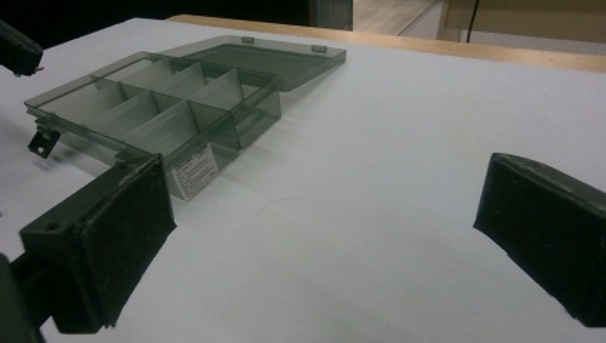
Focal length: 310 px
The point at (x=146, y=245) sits 7.7 cm from the camera.
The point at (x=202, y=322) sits 16.0 cm from the camera.
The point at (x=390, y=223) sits 19.5 cm from the camera.
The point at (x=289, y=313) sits 15.9 cm from the camera.
